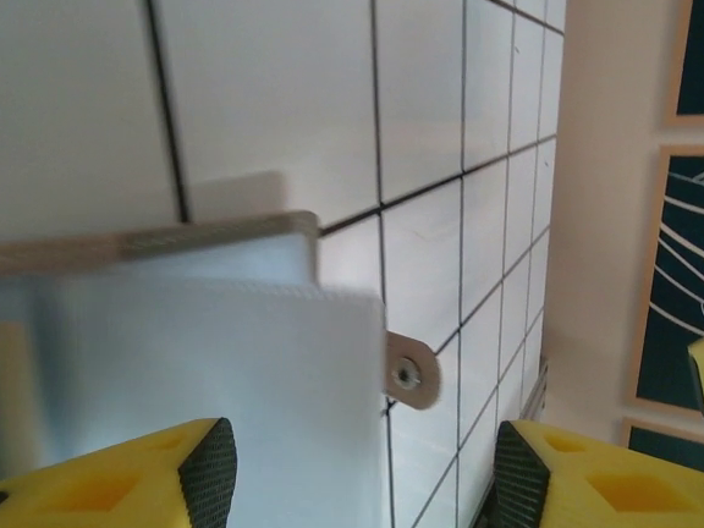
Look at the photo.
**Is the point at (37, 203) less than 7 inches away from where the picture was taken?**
Yes

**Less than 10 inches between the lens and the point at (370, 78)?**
Yes

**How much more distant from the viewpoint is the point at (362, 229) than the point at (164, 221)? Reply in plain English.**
I'd say 3.1 inches.

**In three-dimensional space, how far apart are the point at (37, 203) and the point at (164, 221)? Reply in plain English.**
I get 1.1 inches.

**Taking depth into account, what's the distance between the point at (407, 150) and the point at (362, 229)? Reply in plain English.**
About 2.0 inches, straight-line.

